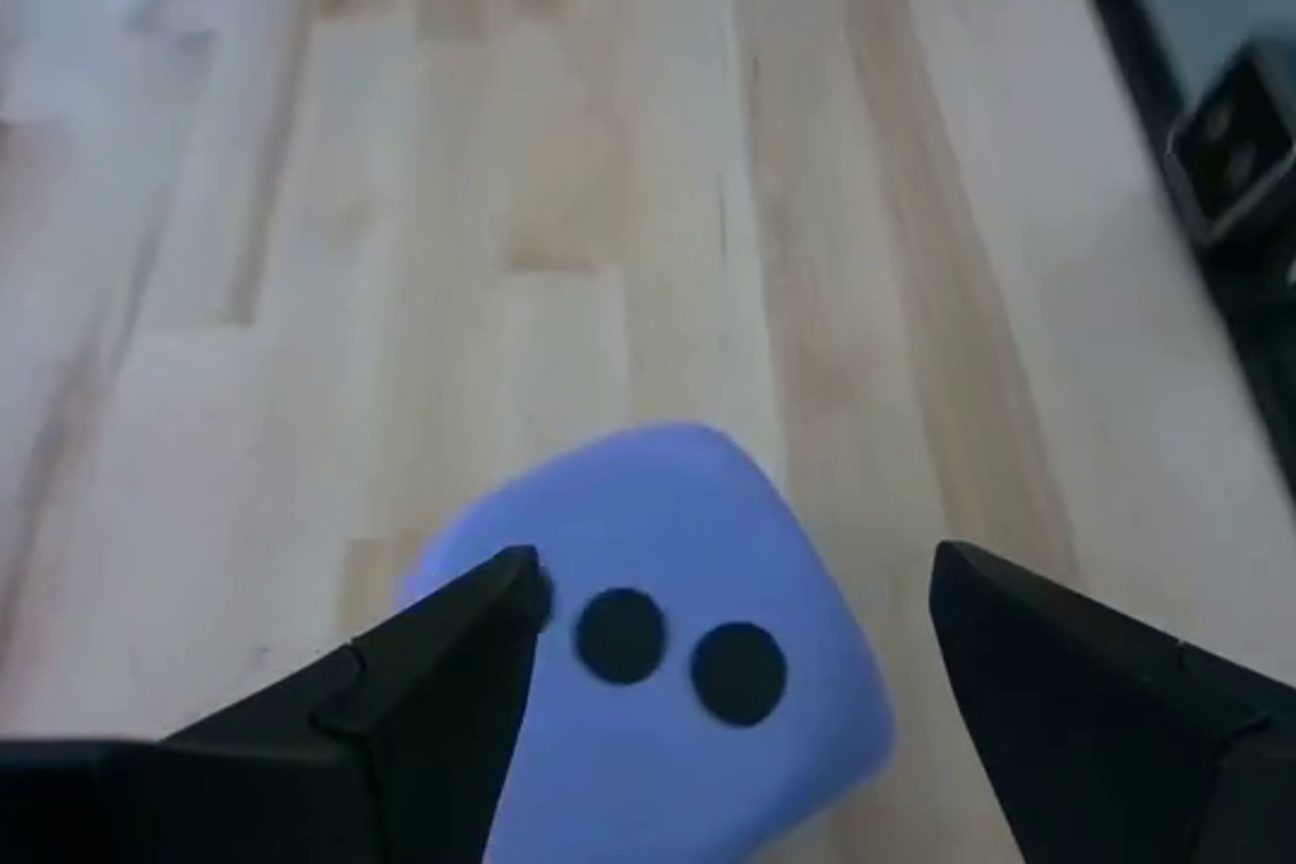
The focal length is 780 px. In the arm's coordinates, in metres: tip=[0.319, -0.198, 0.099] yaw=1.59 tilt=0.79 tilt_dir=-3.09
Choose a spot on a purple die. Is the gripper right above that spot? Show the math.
Purple die: pixel (709, 723)
Spot straight below the gripper: (724, 684)
Error right in the picture ≈ -0.005 m
Error up in the picture ≈ -0.017 m
Picture right, in the arm's axes = (cos(yaw), sin(yaw)) = (cos(1.59), sin(1.59)) = (-0.019, 1.000)
Picture up, in the arm's axes = (-sin(yaw), cos(yaw)) = (-1.000, -0.019)
Move = error right × picture right + error up × picture up = -0.005 × (-0.019, 1.000) + (-0.017) × (-1.000, -0.019) = (0.017, -0.005) m
Target = tip + move = (0.319, -0.198) + (0.017, -0.005) = (0.336, -0.203) m
Distance to move = √(0.017² + (-0.005)²) = 0.018 m
Lined up (within 0.02 m)? 0.018 < 0.02, so yes
